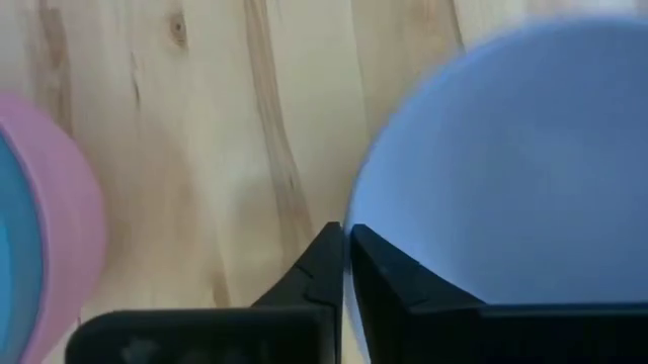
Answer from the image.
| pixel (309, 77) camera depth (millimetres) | 175 |
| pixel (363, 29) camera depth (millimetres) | 173 |
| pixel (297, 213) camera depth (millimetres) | 180 |
